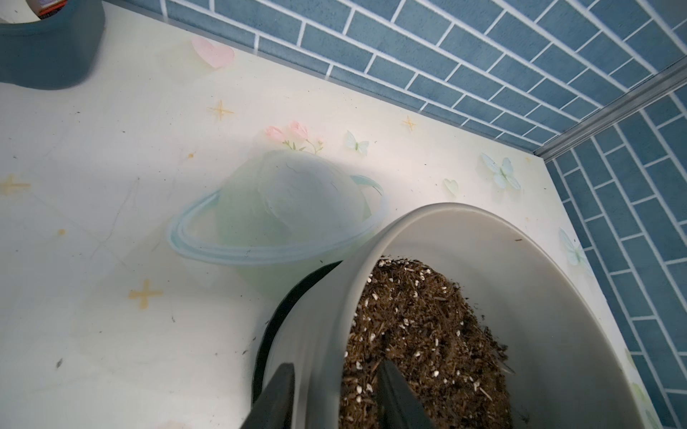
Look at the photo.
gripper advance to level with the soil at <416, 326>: 7 cm
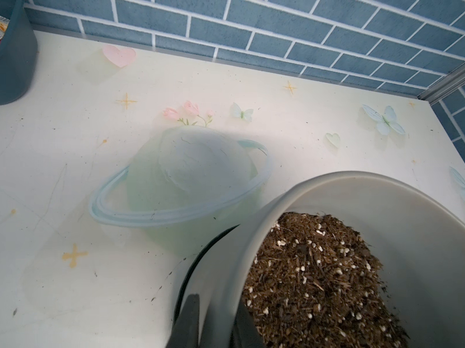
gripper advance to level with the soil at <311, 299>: 4 cm
